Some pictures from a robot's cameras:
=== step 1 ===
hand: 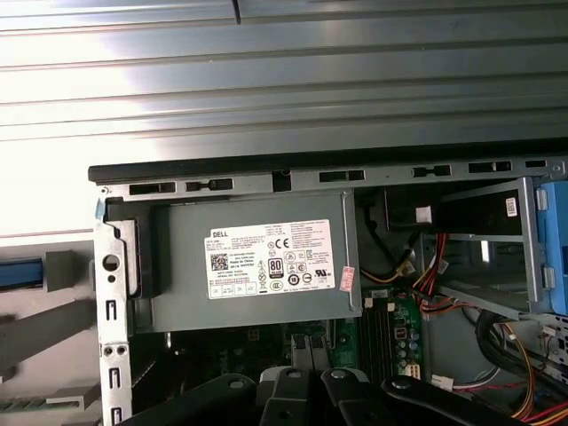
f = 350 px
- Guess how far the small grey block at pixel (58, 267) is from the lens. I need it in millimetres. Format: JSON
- {"answer_mm": 339}
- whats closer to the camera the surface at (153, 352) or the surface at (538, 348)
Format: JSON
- {"answer": "surface at (153, 352)"}
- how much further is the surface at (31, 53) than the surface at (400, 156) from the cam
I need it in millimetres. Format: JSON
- {"answer_mm": 164}
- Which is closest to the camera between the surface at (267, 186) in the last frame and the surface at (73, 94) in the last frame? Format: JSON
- {"answer": "surface at (267, 186) in the last frame"}
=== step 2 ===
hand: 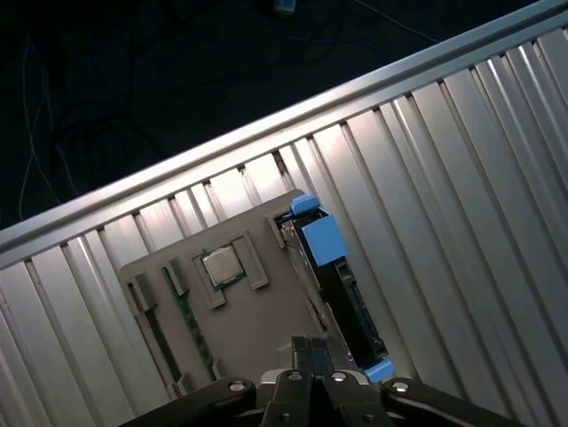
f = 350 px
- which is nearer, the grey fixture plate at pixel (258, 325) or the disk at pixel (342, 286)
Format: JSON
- {"answer": "disk"}
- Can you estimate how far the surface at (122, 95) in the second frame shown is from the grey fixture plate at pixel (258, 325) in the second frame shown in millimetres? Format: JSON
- {"answer_mm": 1090}
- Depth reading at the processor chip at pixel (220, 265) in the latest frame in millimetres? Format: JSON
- {"answer_mm": 349}
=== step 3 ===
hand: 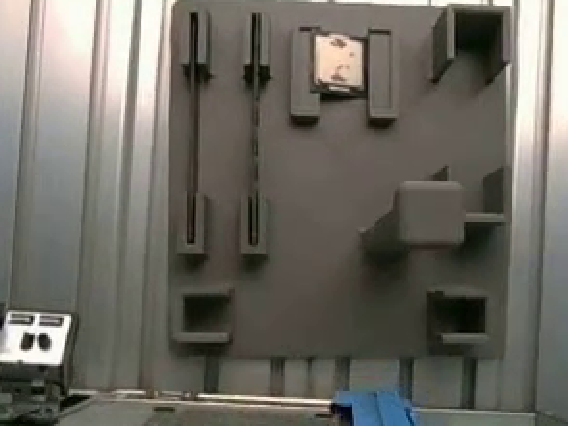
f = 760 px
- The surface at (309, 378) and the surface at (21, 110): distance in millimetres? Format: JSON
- {"answer_mm": 238}
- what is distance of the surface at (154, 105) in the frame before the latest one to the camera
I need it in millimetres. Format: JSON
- {"answer_mm": 1167}
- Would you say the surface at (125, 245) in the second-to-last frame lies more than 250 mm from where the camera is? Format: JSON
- {"answer": true}
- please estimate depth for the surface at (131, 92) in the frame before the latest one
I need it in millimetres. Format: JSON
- {"answer_mm": 1166}
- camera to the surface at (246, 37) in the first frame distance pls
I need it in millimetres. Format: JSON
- {"answer_mm": 381}
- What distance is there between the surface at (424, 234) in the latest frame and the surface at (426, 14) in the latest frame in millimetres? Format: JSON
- {"answer_mm": 205}
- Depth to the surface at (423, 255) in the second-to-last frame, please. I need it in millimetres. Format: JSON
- {"answer_mm": 376}
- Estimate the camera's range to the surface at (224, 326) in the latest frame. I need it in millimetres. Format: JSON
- {"answer_mm": 437}
